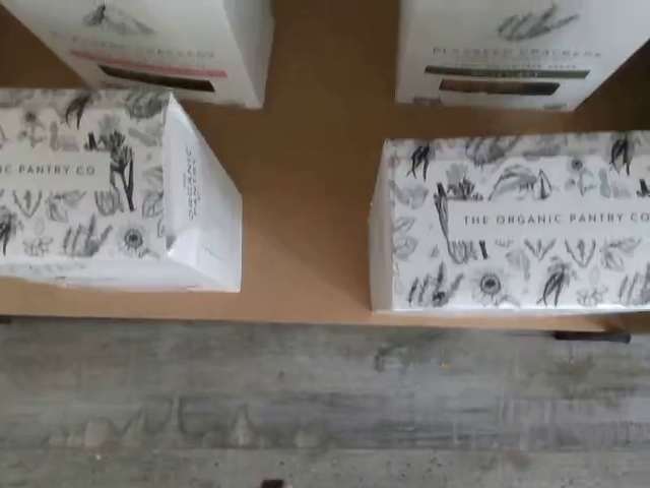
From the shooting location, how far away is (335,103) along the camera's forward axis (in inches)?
16.50

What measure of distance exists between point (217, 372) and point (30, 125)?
0.278m

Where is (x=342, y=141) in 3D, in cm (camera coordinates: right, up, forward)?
(0.6, 7.7, 41.7)

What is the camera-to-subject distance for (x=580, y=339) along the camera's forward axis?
469 mm

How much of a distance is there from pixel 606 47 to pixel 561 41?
25 mm

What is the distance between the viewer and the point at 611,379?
1.544 feet

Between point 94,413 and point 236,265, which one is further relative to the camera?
point 94,413

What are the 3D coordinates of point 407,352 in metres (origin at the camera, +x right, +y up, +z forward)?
(0.057, -0.075, 0.472)

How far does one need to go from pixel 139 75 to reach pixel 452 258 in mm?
248

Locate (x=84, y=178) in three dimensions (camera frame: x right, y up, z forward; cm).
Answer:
(-9.1, 2.8, 22.6)

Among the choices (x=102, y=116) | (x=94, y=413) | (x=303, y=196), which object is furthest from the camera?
(x=94, y=413)

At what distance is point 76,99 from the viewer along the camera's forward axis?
0.754 ft

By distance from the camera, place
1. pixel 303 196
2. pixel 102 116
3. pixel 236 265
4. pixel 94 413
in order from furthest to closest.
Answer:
1. pixel 94 413
2. pixel 303 196
3. pixel 236 265
4. pixel 102 116

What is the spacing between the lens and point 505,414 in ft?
1.528

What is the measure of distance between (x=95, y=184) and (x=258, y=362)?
0.882 feet

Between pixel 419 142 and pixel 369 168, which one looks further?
pixel 369 168

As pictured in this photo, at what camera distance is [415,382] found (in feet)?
1.537

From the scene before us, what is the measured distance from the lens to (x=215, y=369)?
0.469m

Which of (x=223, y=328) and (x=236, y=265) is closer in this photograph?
(x=236, y=265)

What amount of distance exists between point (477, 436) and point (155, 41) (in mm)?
349

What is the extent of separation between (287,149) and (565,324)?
8.56 inches

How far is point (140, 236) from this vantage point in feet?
0.741

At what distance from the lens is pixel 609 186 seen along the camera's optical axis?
22.4cm
